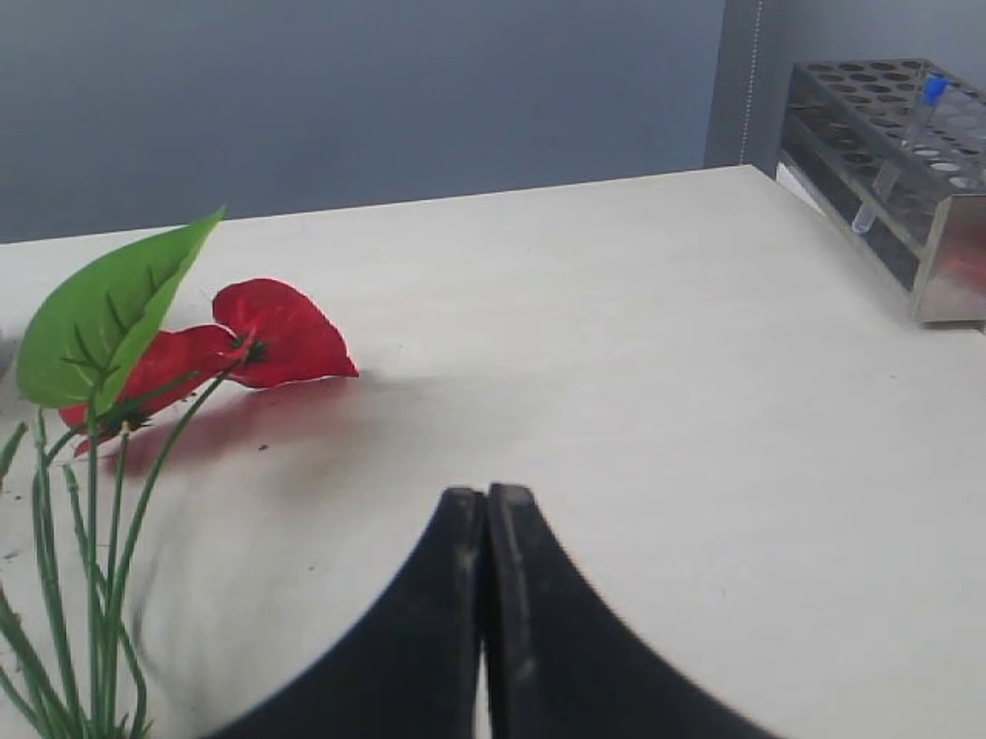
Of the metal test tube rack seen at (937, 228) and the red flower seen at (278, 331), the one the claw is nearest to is the red flower.
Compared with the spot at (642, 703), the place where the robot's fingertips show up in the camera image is higher.
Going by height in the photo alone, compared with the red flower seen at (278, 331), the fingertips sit lower.
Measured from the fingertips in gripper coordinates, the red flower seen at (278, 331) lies 10.9 cm to the left, 6.5 cm down and 27.8 cm forward.
